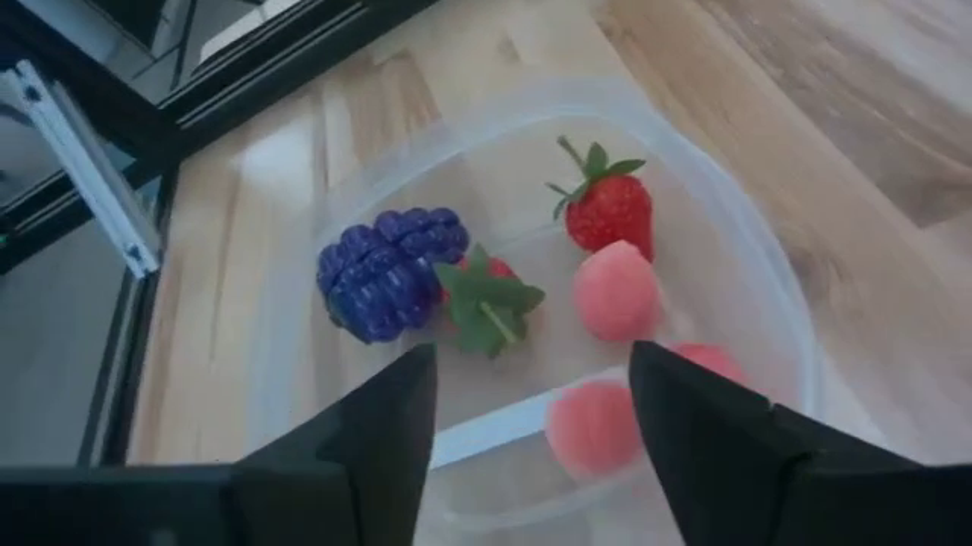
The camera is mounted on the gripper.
### In the camera's picture, would you move the gripper up or down to point at the red strawberry at (609, 205)?
a: down
b: up
b

### How far laterally do the gripper fingers have to travel to be aligned with the red strawberry at (609, 205)?
a: left 30 millimetres
b: right 30 millimetres
b

### Please estimate the fingertips' distance from the pink fruit at (615, 285).
a: 56 millimetres
b: 86 millimetres
c: 37 millimetres
a

### How far in front of the end effector tip, along its axis, is the red strawberry at (609, 205)?
a: 70 millimetres
b: 131 millimetres
c: 247 millimetres
a

